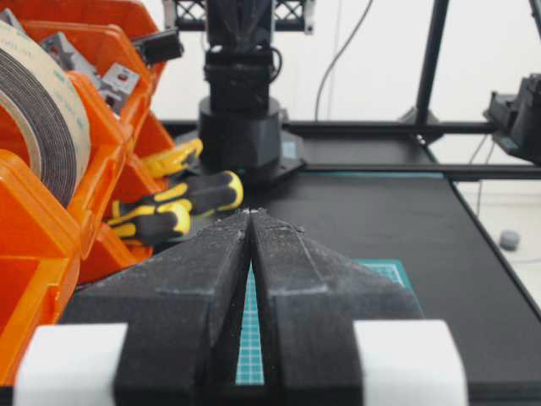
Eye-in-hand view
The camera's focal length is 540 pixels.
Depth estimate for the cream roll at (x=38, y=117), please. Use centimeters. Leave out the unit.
23.0
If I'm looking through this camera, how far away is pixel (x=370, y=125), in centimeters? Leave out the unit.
96.7
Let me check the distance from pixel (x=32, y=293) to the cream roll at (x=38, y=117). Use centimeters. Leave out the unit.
7.9
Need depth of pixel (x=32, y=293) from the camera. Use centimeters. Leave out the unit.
19.3
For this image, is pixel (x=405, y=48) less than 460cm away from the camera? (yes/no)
Yes
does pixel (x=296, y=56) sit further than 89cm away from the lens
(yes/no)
Yes
